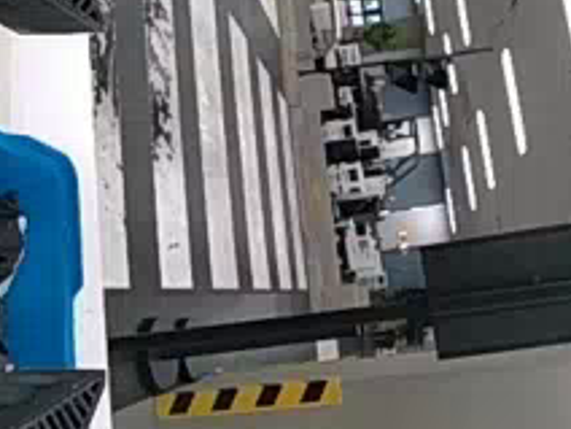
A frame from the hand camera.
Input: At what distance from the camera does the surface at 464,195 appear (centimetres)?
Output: 740.2 cm
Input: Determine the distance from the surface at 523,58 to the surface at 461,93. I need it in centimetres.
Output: 124.1 cm
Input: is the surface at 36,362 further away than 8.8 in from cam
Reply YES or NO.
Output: YES
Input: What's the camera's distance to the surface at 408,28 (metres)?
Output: 7.331 m
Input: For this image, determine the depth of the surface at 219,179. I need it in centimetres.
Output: 389.5 cm
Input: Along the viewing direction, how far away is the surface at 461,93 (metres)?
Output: 7.281 m
